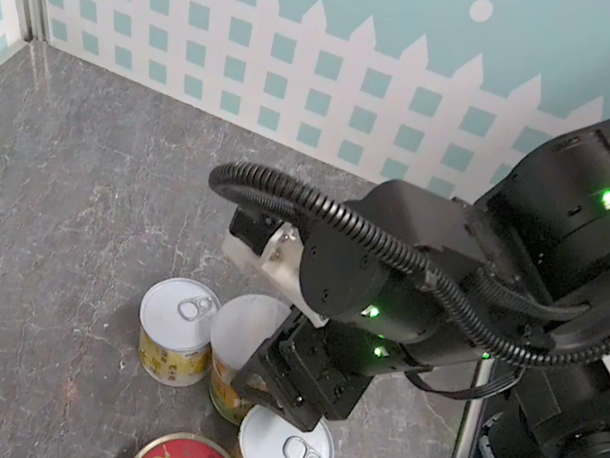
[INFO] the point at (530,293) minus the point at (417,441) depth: -0.256 meters.
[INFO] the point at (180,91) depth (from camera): 0.859 meters.
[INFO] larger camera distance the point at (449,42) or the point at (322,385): The point at (449,42).
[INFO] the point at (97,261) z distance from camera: 0.594 meters.
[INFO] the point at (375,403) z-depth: 0.567 meters.
